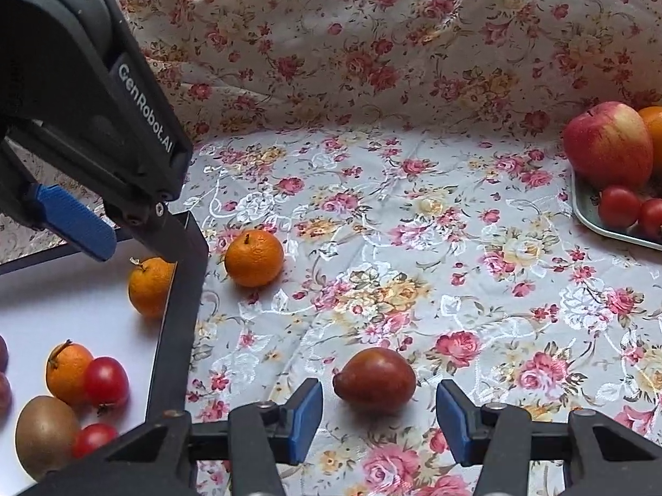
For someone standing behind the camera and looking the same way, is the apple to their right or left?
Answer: Right
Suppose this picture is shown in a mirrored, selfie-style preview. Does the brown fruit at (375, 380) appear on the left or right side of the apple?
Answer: Right
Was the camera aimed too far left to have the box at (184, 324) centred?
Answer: No
